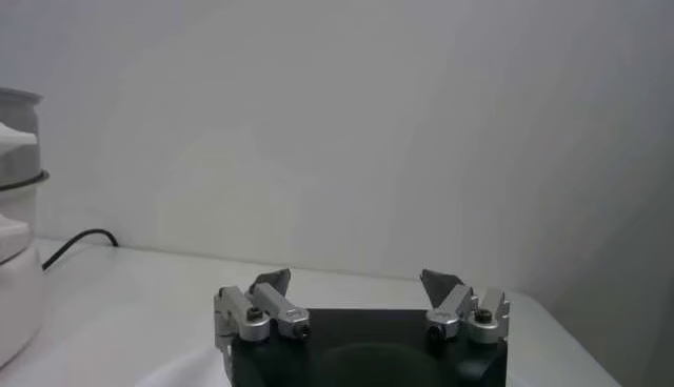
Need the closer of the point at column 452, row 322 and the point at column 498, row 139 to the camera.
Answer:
point at column 452, row 322
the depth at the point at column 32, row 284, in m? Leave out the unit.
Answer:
0.301
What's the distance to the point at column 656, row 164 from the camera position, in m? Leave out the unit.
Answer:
0.444
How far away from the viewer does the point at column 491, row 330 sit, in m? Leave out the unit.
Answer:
0.141
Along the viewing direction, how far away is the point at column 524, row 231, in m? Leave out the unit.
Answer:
0.479
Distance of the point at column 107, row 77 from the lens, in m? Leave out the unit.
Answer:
0.517
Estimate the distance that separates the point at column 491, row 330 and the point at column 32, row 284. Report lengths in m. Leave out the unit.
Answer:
0.370
